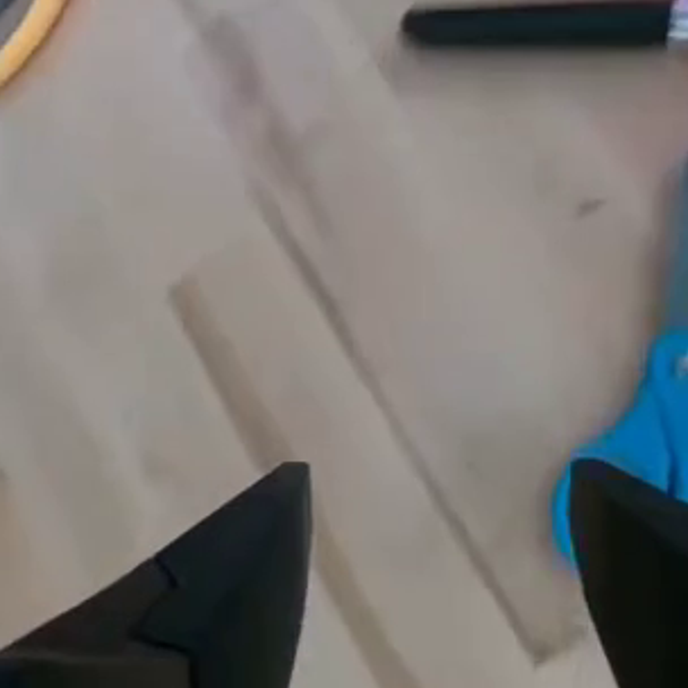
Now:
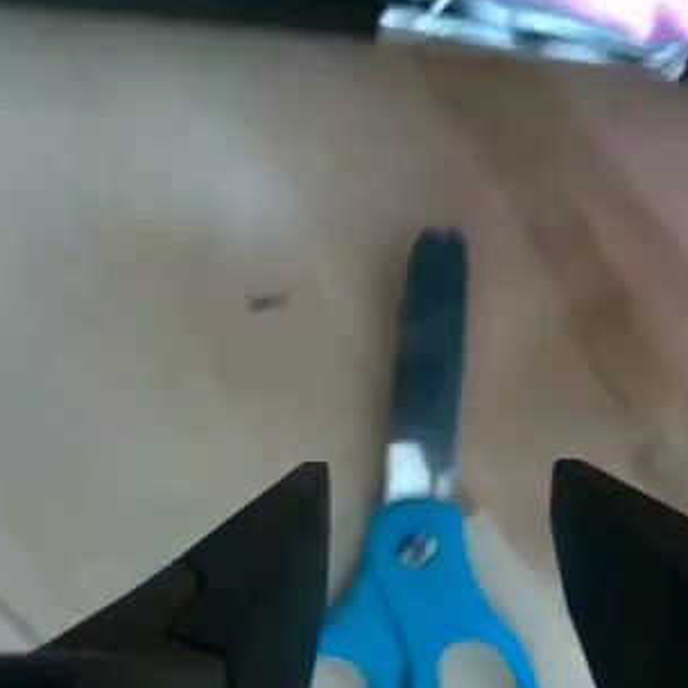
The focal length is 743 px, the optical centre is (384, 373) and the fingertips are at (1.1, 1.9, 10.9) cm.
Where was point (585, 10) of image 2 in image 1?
out of view
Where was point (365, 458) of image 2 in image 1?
[648, 314]
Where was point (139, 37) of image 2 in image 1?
[527, 63]
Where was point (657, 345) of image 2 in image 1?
out of view
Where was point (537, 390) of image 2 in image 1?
out of view
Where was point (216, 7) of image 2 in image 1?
[575, 36]
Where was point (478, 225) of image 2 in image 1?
out of view
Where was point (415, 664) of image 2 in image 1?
[680, 461]
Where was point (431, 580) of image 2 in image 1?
out of view
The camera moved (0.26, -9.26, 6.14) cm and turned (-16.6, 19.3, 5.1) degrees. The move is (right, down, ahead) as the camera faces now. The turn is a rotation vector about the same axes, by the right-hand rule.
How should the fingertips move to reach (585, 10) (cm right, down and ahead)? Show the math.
In image 1: out of view, so can't triangulate
Estimated depth ≈ 10.7 cm
Right of the camera = (x - centre x) × depth / focal length = (585 - 384) × 10.7 / 743 = 2.9 cm
Down from the camera = (y - centre y) × depth / focal length = (10 - 373) × 10.7 / 743 = -5.2 cm
Offset = (right, down, depth) - fingertips = (2.9, -5.2, 10.7) - (1.1, 1.9, 10.9) = (1.8, -7.1, -0.2) cm
Is that point where the fingertips would close? no
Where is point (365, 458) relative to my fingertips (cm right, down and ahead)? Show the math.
In image 1: (648, 314)
Lens distortion: small
Corrected for the turn = (648, 314) rotated by (16.6, -19.3, -5.1) degrees = (379, 82)
Disparity in y = 82 - 458 = -376 px
Pixels from centre = 82 - 373 = -291 px
Depth = (focal length × move down - pixels from centre × move ahead) / disparity = (743 × (-9.26) - (-291) × 6.14) / (-376) = (-6880.18 - (-1786.74)) / (-376) = -5093.44 / (-376) = 13.5 cm
Right of the camera = (x - centre x) × depth / focal length = (365 - 384) × 13.5 / 743 = -0.3 cm
Down from the camera = (y - centre y) × depth / focal length = (458 - 373) × 13.5 / 743 = 1.5 cm
Offset = (right, down, depth) - fingertips = (-0.3, 1.5, 13.5) - (1.1, 1.9, 10.9) = (-1.4, -0.4, 2.6) cm
Is that point where the fingertips would close? no
